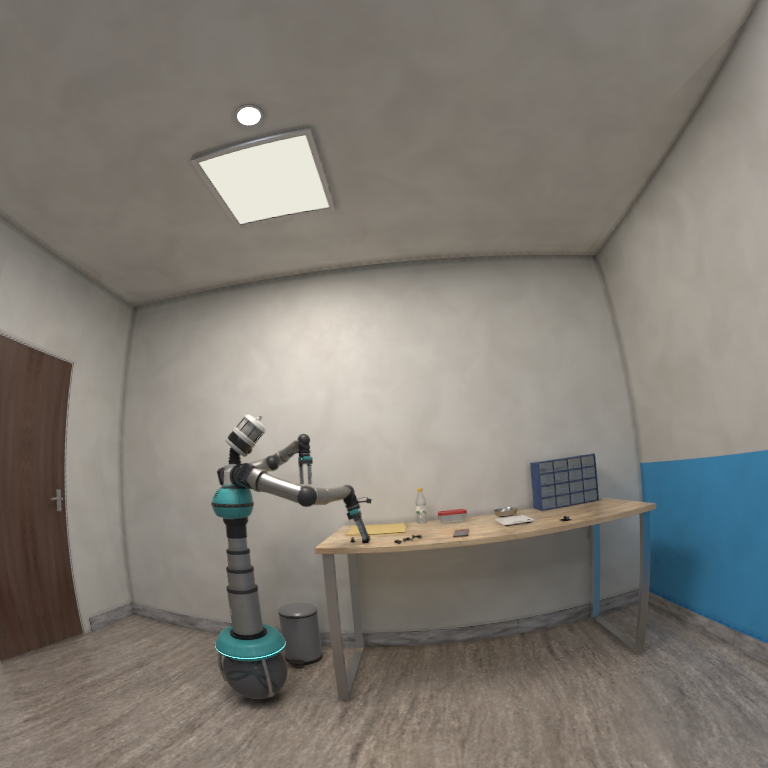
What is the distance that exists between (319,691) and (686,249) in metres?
3.106

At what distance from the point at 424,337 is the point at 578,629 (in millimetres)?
2262

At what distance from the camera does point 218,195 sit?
1684 millimetres

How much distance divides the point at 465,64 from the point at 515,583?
9.243ft

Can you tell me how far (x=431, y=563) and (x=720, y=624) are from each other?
6.061ft

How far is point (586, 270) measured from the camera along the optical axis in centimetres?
249.7

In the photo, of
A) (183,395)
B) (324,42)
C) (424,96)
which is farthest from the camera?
(183,395)

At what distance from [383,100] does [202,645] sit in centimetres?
331.4

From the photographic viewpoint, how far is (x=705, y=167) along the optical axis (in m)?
1.110

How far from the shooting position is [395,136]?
4.838ft

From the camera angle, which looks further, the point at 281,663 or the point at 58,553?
the point at 58,553

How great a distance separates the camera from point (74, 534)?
1.797m

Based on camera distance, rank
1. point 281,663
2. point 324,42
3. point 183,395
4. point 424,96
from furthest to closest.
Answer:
point 183,395 → point 281,663 → point 424,96 → point 324,42

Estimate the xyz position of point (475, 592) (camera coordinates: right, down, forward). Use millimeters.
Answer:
(589, 1343, 2064)

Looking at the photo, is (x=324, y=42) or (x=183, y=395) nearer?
(x=324, y=42)

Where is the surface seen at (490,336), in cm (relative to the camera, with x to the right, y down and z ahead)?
(72.9, -32.5, 243.8)

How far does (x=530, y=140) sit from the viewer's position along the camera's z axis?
146.8 cm

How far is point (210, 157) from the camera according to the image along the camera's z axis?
141.0 centimetres

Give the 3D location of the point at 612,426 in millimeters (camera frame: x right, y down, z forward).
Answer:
(1594, 297, 2222)

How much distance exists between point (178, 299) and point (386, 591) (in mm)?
2772

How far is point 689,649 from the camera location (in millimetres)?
1099

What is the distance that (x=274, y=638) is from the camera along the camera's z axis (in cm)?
144.3

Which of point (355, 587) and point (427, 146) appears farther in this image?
point (355, 587)
